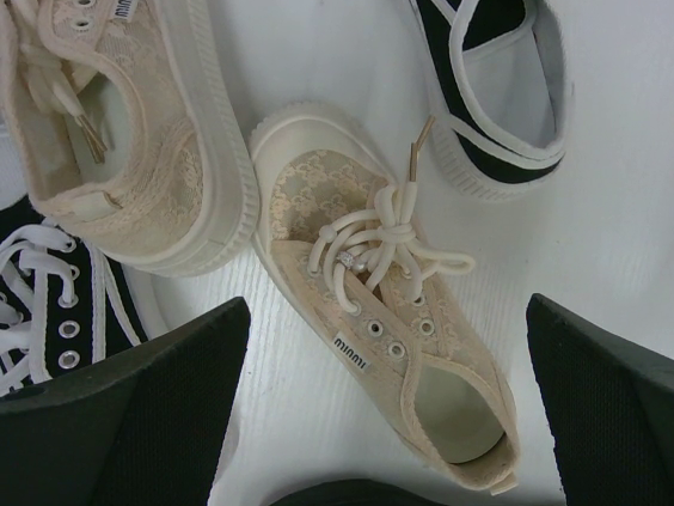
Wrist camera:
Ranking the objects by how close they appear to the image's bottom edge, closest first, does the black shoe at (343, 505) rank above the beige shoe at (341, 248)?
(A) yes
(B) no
A
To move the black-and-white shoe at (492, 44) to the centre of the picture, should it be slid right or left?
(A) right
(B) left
B
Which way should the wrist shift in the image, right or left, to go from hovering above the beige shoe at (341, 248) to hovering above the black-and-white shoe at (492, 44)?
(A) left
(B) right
B
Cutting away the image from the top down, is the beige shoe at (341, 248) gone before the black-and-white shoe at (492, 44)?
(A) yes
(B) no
B
